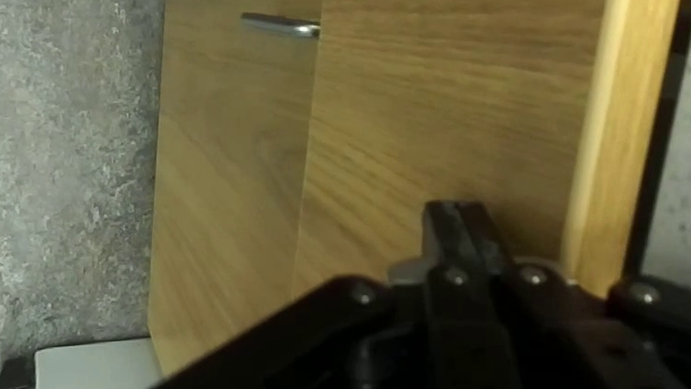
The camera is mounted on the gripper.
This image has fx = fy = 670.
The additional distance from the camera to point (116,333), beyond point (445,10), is eighty-three centimetres.
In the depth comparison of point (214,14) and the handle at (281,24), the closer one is the handle at (281,24).
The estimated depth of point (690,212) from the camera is fourteen centimetres.
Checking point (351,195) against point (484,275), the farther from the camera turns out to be point (351,195).
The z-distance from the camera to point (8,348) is ninety-six centimetres.
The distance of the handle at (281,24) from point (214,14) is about twenty centimetres.
